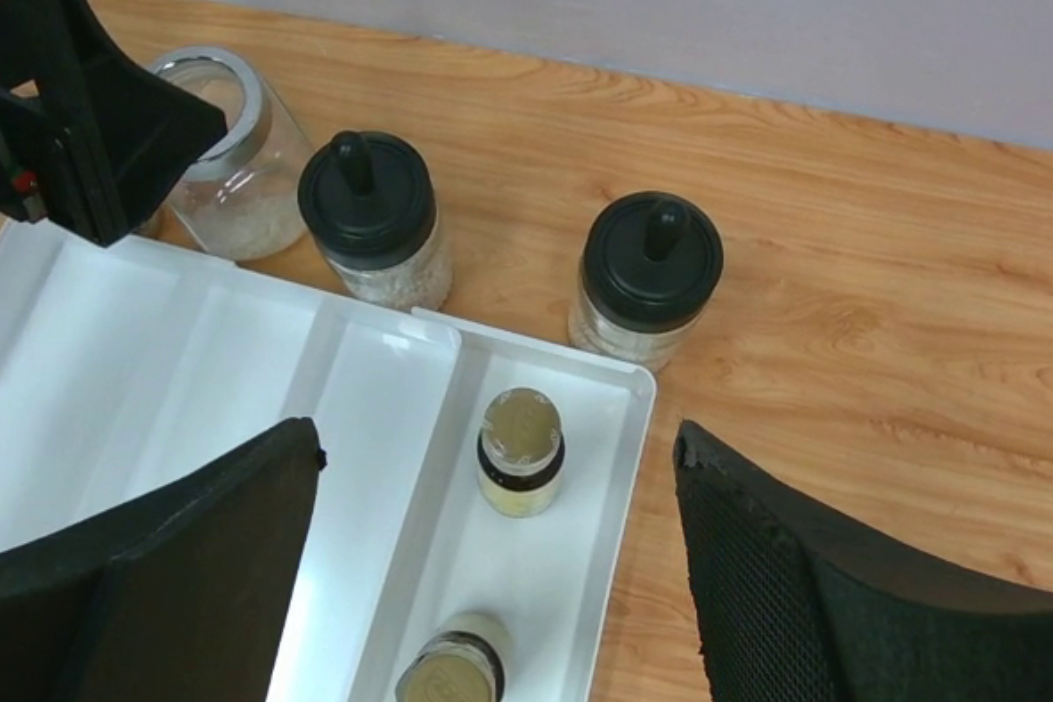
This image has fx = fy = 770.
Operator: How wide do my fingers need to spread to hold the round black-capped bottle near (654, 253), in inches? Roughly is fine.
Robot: 2in
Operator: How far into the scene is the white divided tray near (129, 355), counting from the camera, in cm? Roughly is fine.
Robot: 44cm
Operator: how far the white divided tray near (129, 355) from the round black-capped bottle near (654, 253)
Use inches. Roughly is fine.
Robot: 12in
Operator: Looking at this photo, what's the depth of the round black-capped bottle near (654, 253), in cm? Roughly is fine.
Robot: 33cm
